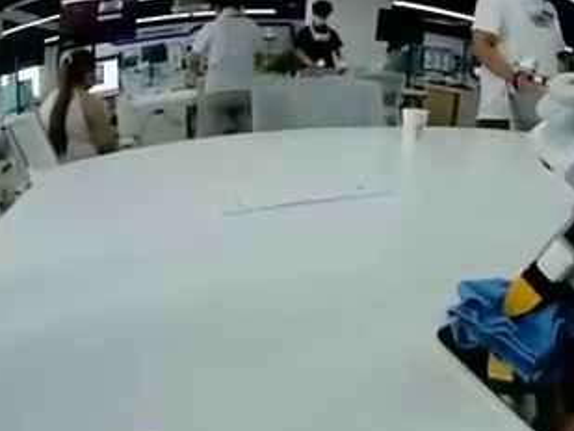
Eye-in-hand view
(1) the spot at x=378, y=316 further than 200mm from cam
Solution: yep
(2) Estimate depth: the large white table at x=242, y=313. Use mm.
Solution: Looks like 362mm.
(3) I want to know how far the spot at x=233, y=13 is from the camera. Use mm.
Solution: About 2382mm.
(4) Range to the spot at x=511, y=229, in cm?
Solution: Somewhere near 50.4cm.
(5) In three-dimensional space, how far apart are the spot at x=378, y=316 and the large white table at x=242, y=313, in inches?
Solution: That's roughly 5.0in.
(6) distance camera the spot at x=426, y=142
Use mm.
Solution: It's about 1110mm away.
